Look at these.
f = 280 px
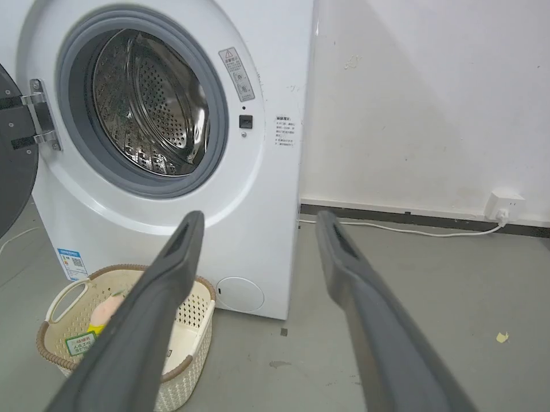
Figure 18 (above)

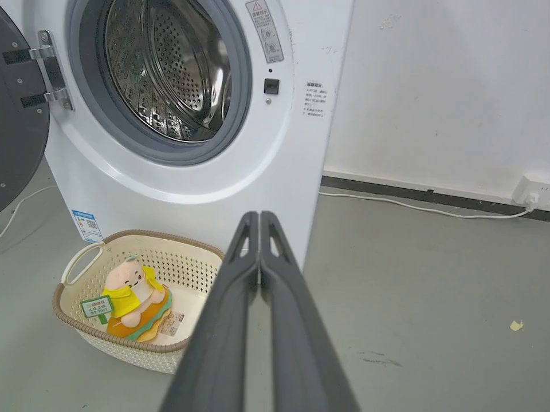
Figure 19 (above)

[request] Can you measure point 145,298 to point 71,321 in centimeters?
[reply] Approx. 12.8 cm
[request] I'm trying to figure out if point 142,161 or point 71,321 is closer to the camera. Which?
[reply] Point 71,321
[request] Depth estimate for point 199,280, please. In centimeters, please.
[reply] Approx. 64.7 cm
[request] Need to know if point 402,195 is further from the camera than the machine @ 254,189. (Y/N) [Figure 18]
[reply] Y
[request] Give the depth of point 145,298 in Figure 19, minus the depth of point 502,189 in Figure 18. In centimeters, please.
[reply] -44.8 cm
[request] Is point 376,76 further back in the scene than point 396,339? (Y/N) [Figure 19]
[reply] Y
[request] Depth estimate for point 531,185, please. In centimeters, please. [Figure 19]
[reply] Approx. 90.9 cm
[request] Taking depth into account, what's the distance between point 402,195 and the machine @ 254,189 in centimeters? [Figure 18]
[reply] Approx. 73.2 cm
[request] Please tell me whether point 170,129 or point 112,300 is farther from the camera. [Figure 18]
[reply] Point 170,129
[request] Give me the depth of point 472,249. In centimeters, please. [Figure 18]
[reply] Approx. 97.3 cm
